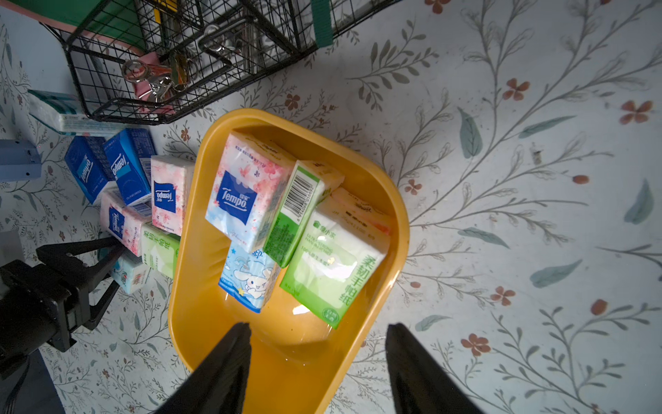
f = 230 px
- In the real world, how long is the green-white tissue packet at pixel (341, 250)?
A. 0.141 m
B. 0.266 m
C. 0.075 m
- C.
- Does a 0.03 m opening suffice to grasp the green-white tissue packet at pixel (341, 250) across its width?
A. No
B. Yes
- A.
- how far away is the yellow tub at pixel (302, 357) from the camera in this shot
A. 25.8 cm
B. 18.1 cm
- A.
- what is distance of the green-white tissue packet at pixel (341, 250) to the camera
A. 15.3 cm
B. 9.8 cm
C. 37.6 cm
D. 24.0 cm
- A.
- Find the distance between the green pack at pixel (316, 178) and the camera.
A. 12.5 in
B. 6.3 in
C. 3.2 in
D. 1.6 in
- B.
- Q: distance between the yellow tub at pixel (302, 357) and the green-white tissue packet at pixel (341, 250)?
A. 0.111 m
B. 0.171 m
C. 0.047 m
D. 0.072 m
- B.
